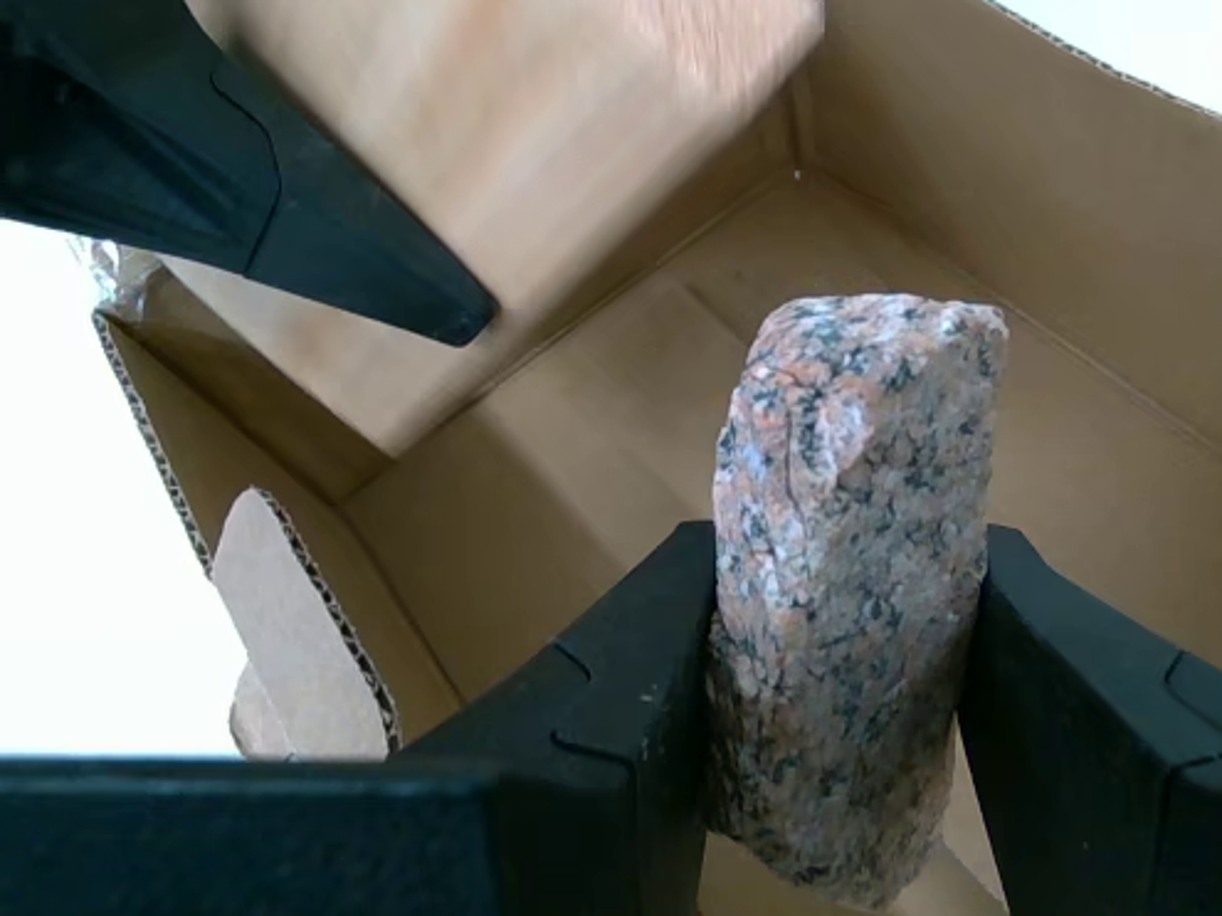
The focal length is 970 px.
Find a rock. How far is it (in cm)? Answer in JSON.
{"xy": [852, 472], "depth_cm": 7.7}
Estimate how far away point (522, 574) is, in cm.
27.5
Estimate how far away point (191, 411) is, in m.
0.228
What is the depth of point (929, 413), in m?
0.081
